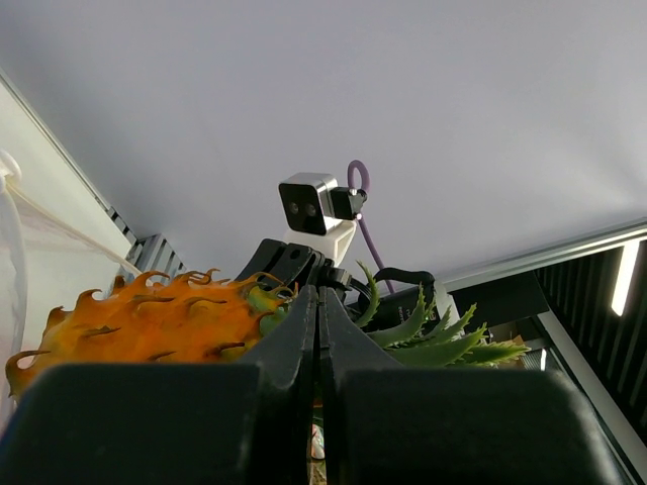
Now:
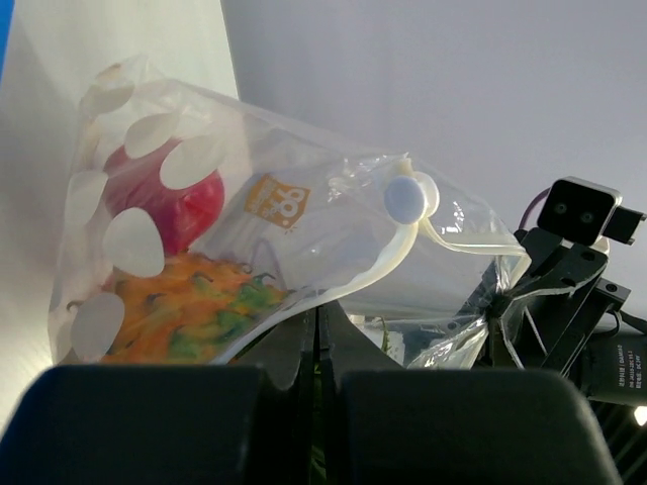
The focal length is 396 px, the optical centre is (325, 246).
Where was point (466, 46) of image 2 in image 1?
[272, 65]
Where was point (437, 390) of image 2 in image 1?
on the gripper
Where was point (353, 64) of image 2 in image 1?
[181, 114]
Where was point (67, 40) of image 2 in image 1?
out of view
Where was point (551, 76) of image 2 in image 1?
[357, 64]
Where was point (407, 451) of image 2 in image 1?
on the gripper
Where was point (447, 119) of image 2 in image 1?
[288, 132]
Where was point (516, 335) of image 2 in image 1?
hidden
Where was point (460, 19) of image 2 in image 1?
[255, 43]
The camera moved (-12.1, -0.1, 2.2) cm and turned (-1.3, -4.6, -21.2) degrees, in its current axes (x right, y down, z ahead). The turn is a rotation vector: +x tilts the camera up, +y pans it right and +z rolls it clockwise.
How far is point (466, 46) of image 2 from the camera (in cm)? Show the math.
Same point in image 1: (272, 65)
Lens distortion: small
Without the rotation = (272, 65) rotated by (1.3, 4.6, 21.2) degrees = (374, 53)
Shift in x = 374 - 466 = -92 px
Pixels from centre = 374 - 325 = 49 px
Depth = (focal length * move right - pixels from centre * move ahead) / shift = (396 * (-12.1) - 49 * 2.2) / (-92) = (-4791.6 - 107.8) / (-92) = -4899.4 / (-92) = 53.3 cm
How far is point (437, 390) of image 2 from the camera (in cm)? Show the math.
Same point in image 1: it moves with the camera, so can't triangulate
Estimated depth: about 3.2 cm
